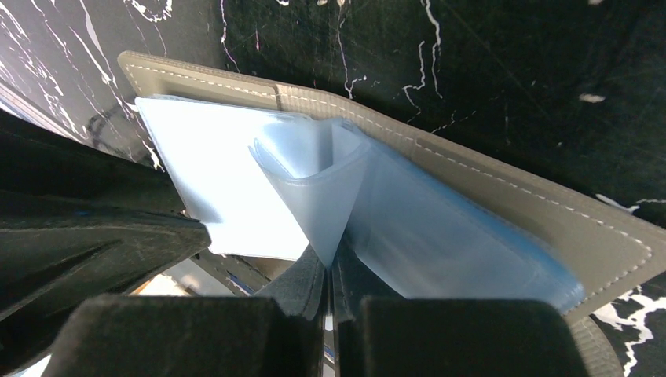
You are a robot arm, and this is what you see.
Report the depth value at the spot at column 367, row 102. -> 9.3 centimeters.
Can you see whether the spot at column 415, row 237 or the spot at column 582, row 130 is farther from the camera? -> The spot at column 415, row 237.
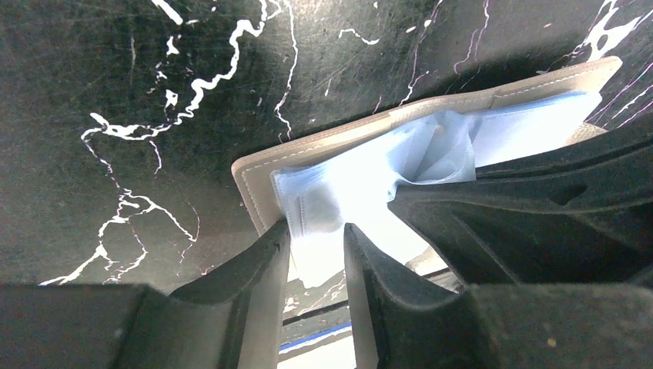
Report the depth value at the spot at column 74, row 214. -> 10.1 centimeters.
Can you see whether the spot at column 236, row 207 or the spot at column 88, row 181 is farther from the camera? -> The spot at column 236, row 207.
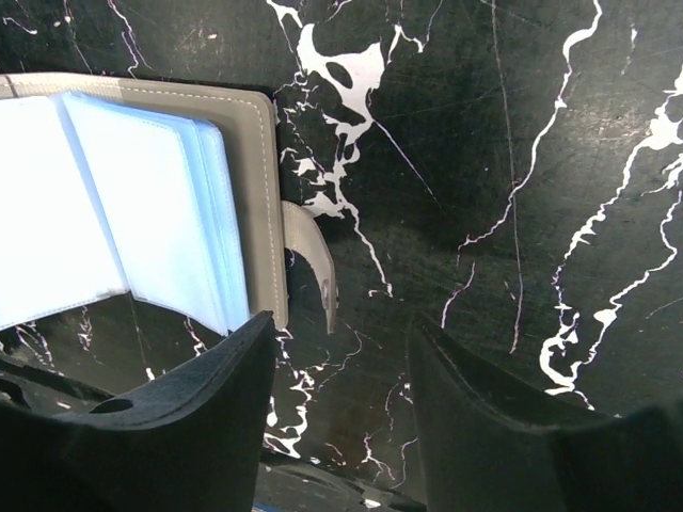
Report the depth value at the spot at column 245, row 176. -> 17.2 centimeters.
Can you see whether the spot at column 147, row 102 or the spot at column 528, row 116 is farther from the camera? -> The spot at column 147, row 102.
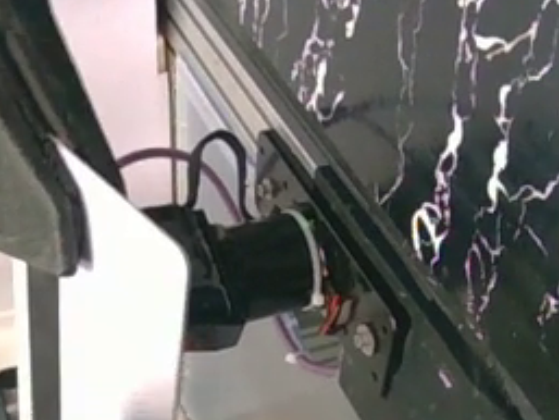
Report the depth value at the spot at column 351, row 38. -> 52.1 centimeters.
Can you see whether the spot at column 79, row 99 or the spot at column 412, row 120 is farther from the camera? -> The spot at column 412, row 120.
